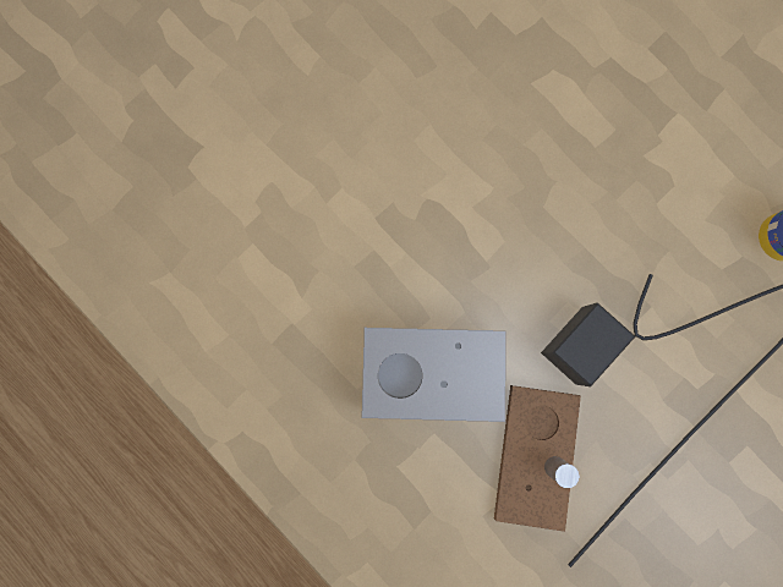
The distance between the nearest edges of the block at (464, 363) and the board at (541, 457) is 1.0 cm.
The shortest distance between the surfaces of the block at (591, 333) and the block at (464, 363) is 3.8 cm.
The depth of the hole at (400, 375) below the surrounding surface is 2.0 cm.
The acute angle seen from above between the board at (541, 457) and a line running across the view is 82 degrees.
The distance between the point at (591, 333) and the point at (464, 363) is 10.4 cm.
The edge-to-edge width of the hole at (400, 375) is 3.5 cm.
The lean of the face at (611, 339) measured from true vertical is 90 degrees.
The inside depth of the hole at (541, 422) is 0.6 cm.
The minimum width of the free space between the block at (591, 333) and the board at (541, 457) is 0.8 cm.
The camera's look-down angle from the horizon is 84 degrees.
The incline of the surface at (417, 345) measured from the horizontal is 0 degrees.
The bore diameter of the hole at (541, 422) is 2.9 cm.
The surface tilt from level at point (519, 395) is 0 degrees.
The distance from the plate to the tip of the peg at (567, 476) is 4.3 cm.
